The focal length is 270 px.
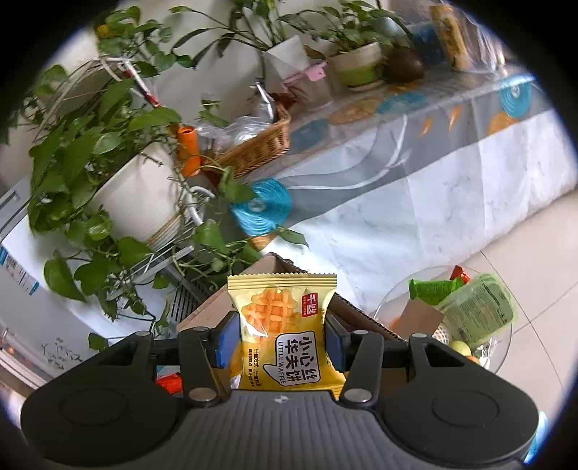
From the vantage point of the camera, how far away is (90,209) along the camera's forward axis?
33.1 cm

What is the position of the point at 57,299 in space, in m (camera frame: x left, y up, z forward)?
(0.419, -0.099, 0.367)

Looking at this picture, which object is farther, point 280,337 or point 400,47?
point 400,47

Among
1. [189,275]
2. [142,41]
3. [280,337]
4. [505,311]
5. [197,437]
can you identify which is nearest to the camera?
[197,437]

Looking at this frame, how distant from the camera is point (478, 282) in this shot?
361mm

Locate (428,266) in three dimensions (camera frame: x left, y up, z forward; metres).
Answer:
(-0.346, -0.046, 0.562)

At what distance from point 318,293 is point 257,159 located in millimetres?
388

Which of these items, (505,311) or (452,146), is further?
(452,146)

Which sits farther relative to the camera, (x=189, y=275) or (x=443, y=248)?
(x=189, y=275)

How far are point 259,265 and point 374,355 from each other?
1.079 ft

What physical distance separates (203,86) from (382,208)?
535mm

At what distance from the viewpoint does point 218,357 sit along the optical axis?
98 mm

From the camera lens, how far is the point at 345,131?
0.422 meters

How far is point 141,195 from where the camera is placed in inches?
14.85

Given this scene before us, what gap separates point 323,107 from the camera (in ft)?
1.902

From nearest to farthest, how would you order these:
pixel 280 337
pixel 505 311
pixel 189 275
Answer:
pixel 280 337, pixel 505 311, pixel 189 275

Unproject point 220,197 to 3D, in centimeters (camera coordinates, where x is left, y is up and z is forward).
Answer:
(10.5, 8.5, 45.6)

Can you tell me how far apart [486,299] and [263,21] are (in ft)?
2.481

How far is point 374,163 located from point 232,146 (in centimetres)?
24.8

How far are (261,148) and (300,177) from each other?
0.326ft

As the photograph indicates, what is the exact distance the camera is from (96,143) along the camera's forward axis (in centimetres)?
28.2

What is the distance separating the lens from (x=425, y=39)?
1.388 ft

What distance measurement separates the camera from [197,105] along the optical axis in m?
0.616
